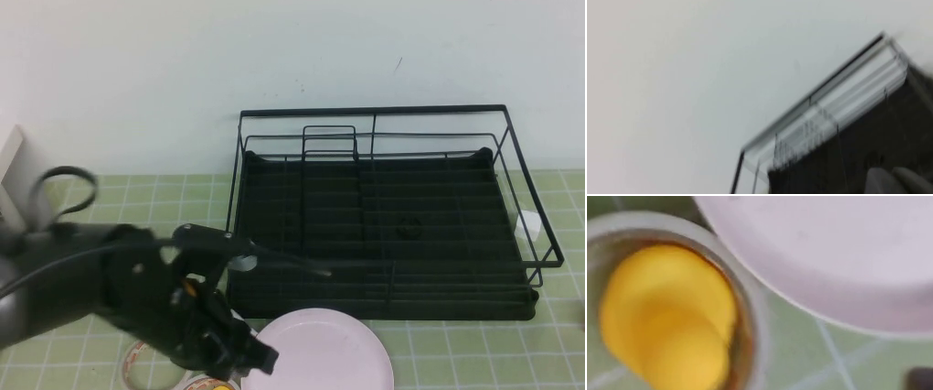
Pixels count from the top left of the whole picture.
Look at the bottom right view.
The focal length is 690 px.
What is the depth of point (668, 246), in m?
0.265
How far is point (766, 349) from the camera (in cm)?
27.5
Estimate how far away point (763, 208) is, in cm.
27.7
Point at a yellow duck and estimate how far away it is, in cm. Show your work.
Pixel: (667, 322)
Edge pixels: (631, 369), (717, 270)
Apparent span = √((717 − 631)² + (369 − 270)²) = 131 px
Real span ≈ 5.0 cm
Depth = focal length × real span ÷ apparent span = 690 × 5.0 ÷ 131 = 26.3 cm
